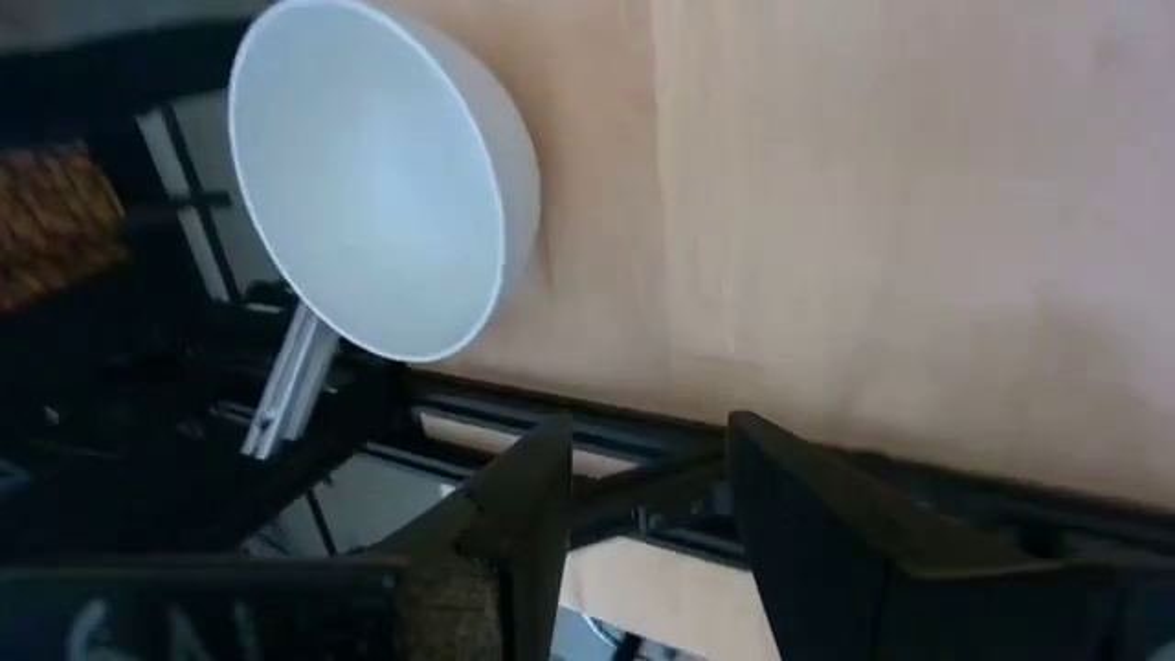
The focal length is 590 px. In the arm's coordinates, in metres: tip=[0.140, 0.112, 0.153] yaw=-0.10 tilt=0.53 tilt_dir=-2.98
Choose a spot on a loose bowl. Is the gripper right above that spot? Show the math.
Loose bowl: at (377, 191)
Spot straight below the gripper: (820, 209)
Gap right in the image: about -0.220 m
Gap up in the image: about -0.014 m (as if seen from straight overhead; perspective puts the point's pixel above the landing spot)
Image right, in the arm's axes = (cos(yaw), sin(yaw)) = (cos(-0.10), sin(-0.10)) = (0.995, -0.100)
Image up, in the arm's axes = (-sin(yaw), cos(yaw)) = (0.100, 0.995)
Move = gap right * image right + gap up * image up = -0.220 * (0.995, -0.100) + (-0.014) * (0.100, 0.995) = (-0.220, 0.008) m
New position = tip + move = (0.140, 0.112) + (-0.220, 0.008) = (-0.080, 0.120) m
Distance to move = sqrt((-0.220)^2 + 0.008^2) = 0.220 m
Lined up (within 0.02 m)? 0.220 >= 0.02, so no
